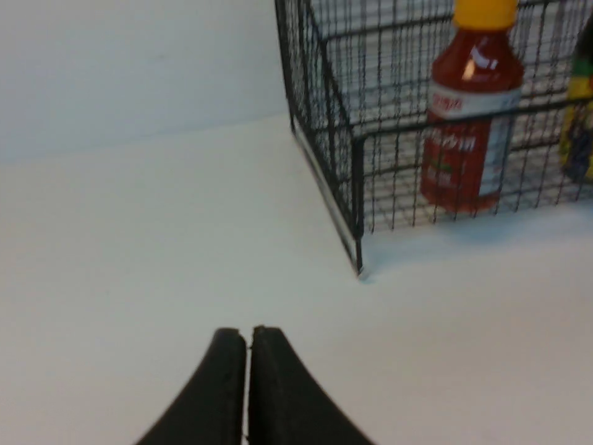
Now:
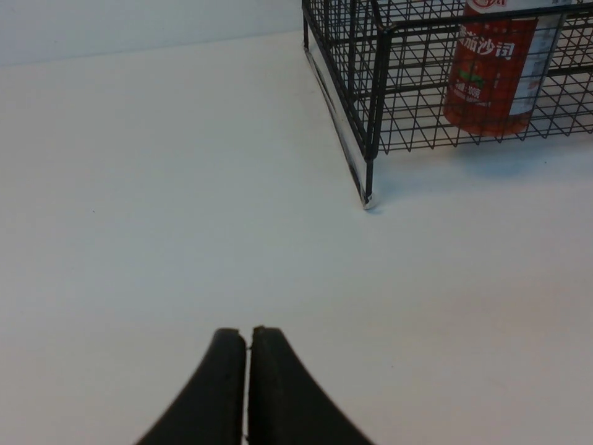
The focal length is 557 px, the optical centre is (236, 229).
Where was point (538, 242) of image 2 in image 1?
[513, 310]
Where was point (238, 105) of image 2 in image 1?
[235, 188]
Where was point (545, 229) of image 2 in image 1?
[519, 298]
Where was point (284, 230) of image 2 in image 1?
[283, 308]
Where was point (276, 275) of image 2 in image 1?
hidden
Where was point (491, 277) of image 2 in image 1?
[472, 346]
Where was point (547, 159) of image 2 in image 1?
[518, 229]
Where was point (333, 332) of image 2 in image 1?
hidden
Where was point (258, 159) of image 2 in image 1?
[255, 240]
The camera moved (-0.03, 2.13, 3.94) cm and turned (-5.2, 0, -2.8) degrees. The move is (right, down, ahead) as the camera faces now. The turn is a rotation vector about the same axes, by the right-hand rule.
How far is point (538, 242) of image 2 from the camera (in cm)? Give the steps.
Match in image 1: (513, 310)
Lens distortion: small
With the camera's turn undone = (513, 310) rotated by (5.2, 0, 2.8) degrees = (507, 272)
Shift in x = 507 - 538 = -31 px
Pixels from centre = 507 - 236 = 271 px
Depth = (focal length * move right - pixels from centre * move ahead) / shift = (557 * (-0.03) - 271 * 3.94) / (-31) = (-16.71 - 1067.74) / (-31) = -1084.45 / (-31) = 35.0 cm
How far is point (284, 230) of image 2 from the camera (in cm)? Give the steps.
Match in image 1: (283, 308)
Lens distortion: small
With the camera's turn undone = (283, 308) rotated by (5.2, 0, 2.8) degrees = (280, 259)
Shift in y = 259 - 230 = 29 px
Pixels from centre = 259 - 229 = 30 px
Depth = (focal length * move down - pixels from centre * move ahead) / shift = (557 * 2.13 - 30 * 3.94) / 29 = (1186.41 - 118.2) / 29 = 1068.21 / 29 = 36.8 cm
